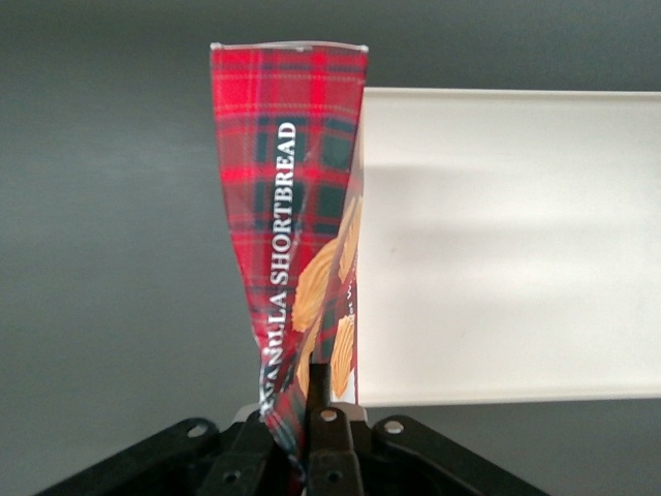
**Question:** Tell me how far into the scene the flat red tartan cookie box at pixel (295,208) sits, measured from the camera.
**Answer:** 10 centimetres

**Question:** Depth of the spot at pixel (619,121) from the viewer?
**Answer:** 34 centimetres

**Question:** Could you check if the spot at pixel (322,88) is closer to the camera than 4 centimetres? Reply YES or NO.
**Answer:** NO

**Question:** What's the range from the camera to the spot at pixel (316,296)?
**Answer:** 11 centimetres

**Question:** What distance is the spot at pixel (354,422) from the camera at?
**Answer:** 12 centimetres

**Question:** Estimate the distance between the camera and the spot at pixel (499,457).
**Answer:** 38 centimetres

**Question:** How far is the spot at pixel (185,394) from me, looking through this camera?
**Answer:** 36 centimetres

